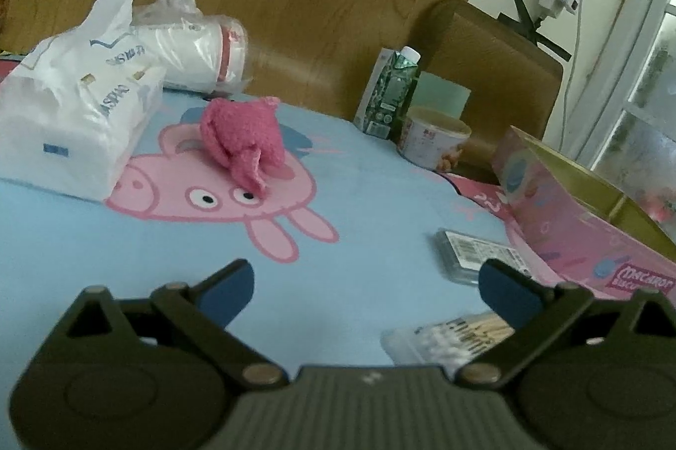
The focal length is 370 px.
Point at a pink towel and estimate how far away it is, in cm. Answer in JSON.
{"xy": [245, 142], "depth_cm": 23.4}
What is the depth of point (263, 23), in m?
0.441
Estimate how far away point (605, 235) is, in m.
0.309
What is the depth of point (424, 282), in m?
0.234
